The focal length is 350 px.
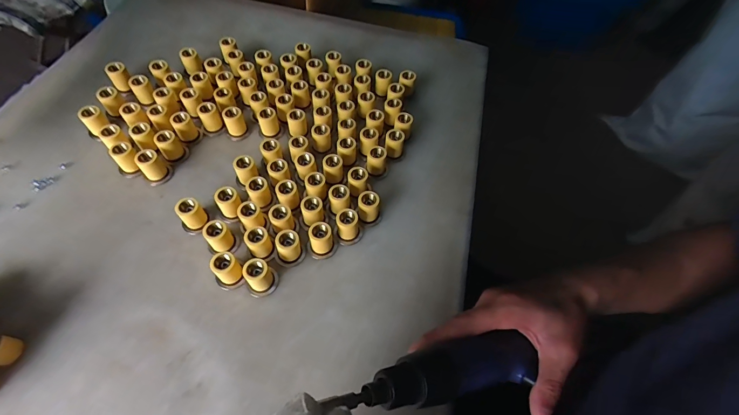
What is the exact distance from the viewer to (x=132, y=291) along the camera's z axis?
1.077 ft

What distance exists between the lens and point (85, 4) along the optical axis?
134.8 cm

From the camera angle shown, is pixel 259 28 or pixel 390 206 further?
pixel 259 28

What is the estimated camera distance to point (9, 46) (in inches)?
62.30

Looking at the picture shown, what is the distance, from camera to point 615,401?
33.6cm

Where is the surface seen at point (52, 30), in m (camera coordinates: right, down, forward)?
(-1.340, -0.748, 1.457)

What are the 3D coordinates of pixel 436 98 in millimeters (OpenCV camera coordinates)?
(99, -160, 508)

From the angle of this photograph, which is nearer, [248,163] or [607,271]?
[607,271]

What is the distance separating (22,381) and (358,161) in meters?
0.368

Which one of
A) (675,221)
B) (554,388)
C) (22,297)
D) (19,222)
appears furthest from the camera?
(675,221)

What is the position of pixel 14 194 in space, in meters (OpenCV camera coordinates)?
(-0.378, -0.014, 0.367)

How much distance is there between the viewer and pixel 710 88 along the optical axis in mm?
1023

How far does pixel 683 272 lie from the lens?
332mm

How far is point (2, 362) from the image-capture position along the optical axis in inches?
11.30

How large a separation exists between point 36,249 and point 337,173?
1.005 ft

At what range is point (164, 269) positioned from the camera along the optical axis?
1.127ft

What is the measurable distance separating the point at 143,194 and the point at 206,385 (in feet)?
0.723

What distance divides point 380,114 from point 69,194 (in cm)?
35.6

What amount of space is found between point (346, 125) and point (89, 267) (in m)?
0.305

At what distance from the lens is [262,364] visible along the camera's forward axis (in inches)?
11.53

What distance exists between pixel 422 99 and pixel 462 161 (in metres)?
0.113

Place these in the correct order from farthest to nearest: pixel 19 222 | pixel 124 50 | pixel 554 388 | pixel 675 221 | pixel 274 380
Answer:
pixel 675 221, pixel 124 50, pixel 19 222, pixel 274 380, pixel 554 388

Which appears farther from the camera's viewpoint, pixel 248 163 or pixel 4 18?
pixel 4 18
